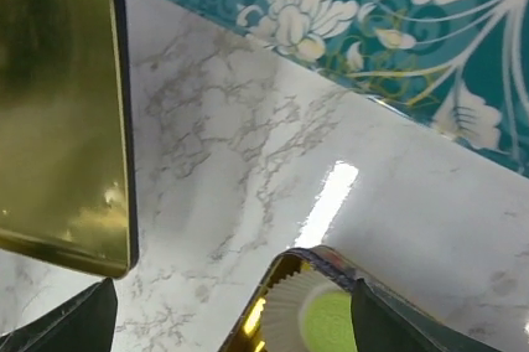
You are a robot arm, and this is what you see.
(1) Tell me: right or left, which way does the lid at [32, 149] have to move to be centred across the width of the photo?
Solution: right
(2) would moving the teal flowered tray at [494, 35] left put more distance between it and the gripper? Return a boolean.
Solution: False
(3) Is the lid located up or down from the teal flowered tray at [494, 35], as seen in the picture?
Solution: down
